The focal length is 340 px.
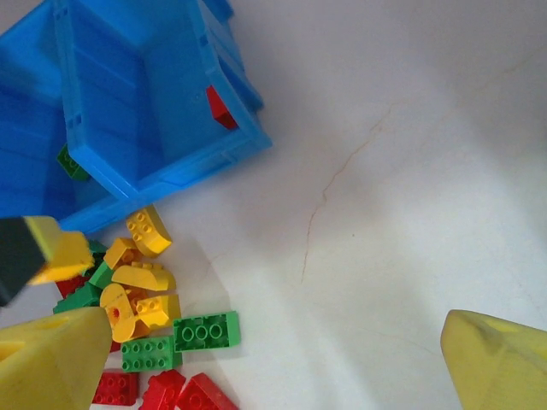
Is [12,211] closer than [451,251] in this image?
No

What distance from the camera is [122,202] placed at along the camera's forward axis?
354 millimetres

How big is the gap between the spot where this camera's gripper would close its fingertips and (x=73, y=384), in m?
0.052

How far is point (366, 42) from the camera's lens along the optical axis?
1.096 feet

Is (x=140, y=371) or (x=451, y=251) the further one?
(x=140, y=371)

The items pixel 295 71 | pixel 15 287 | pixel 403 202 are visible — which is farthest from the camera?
pixel 295 71

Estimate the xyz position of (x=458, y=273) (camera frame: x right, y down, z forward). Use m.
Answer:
(0.150, 0.055, 0.268)

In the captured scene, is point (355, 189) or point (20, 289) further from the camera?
point (355, 189)

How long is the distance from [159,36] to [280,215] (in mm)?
290

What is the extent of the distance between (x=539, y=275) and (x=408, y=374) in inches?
4.88

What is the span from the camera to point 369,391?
277mm

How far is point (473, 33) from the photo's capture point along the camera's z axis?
296 millimetres

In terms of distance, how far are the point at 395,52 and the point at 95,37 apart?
321mm

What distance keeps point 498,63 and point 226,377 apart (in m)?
0.377

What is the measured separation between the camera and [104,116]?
33.7 cm

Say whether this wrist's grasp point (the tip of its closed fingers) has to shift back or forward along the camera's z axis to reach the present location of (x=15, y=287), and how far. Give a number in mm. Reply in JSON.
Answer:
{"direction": "forward", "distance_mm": 120}

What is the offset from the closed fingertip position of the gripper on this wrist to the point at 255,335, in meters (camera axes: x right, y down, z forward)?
(-0.018, 0.092, 0.230)

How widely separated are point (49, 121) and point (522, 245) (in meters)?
0.563

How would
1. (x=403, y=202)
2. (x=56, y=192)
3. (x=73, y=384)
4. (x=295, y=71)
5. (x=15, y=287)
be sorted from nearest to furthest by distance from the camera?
(x=73, y=384) < (x=15, y=287) < (x=403, y=202) < (x=295, y=71) < (x=56, y=192)

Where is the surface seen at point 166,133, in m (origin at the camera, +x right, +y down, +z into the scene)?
(-0.130, -0.088, 0.411)

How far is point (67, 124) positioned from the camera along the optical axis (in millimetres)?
315

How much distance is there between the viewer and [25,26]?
377 millimetres

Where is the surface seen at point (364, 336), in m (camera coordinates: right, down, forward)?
(0.079, 0.113, 0.286)

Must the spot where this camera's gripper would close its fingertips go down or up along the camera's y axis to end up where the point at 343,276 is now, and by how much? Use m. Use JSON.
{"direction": "down", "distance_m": 0.031}

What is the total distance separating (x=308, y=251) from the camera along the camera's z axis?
0.319m

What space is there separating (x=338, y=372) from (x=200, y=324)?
13.7 cm

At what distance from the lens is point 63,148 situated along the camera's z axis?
1.442 feet
